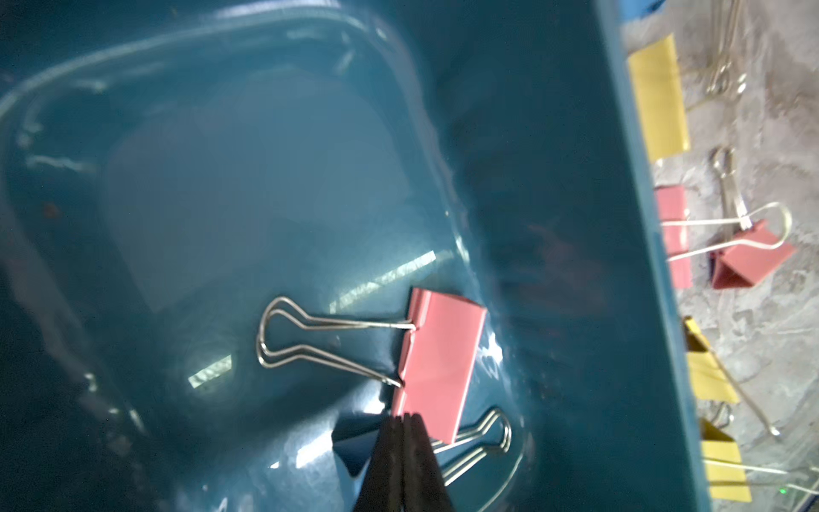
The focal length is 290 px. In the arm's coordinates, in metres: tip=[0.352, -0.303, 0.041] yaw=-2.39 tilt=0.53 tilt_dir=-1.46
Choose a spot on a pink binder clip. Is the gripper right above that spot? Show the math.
Pink binder clip: pixel (438, 363)
Where the gripper would land: (386, 396)
Offset right in the image ≈ 0.016 m
Offset up in the image ≈ 0.015 m
Image right, in the arm's axes = (cos(yaw), sin(yaw)) = (cos(-2.39), sin(-2.39)) = (-0.731, -0.683)
Image up, in the arm's axes = (-sin(yaw), cos(yaw)) = (0.683, -0.731)
Move = offset right * image right + offset up * image up = 0.016 * (-0.731, -0.683) + 0.015 * (0.683, -0.731) = (-0.001, -0.022) m
Goal = tip + move = (0.352, -0.303) + (-0.001, -0.022) = (0.351, -0.325) m
Length of the move = sqrt((-0.001)^2 + (-0.022)^2) = 0.022 m
Lined up (within 0.02 m)? 0.022 >= 0.02, so no
